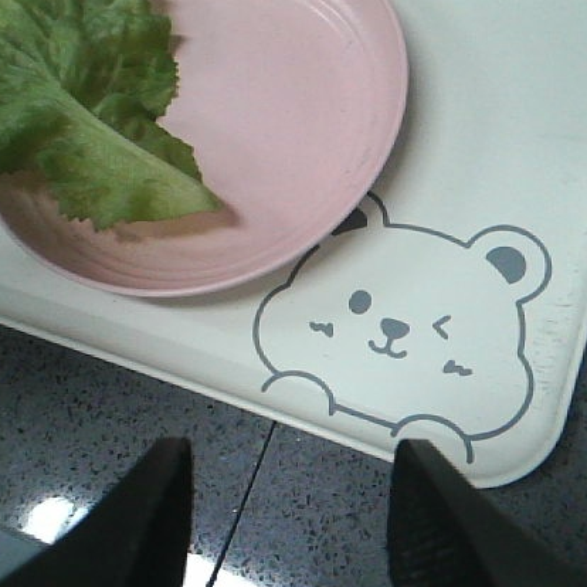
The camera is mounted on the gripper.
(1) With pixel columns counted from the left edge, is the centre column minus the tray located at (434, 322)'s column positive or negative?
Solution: negative
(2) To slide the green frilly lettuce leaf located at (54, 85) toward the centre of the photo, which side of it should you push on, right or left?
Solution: left
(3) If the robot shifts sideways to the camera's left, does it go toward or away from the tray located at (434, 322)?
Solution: away from
